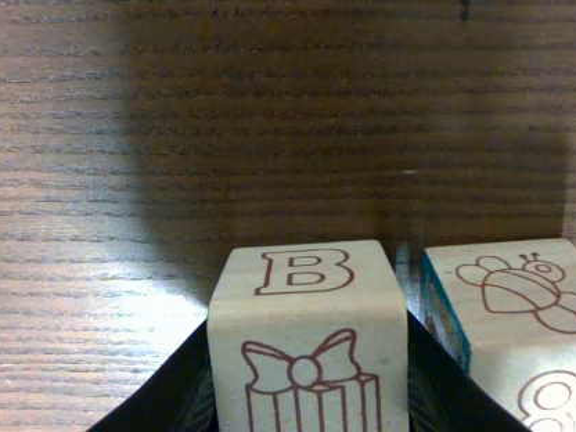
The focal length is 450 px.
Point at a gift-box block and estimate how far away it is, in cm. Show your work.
Location: (309, 334)
Endpoints: (208, 339), (406, 336)
Size in the image = sqrt((406 - 208)^2 + (339 - 336)^2) = 198 px
True size ≈ 3.2 cm
Depth = focal length * true size / size in the image = 450 * 3.2 / 198 = 7.3 cm
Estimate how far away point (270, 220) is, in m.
0.09
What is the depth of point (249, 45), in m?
0.08
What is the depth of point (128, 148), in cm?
8.7
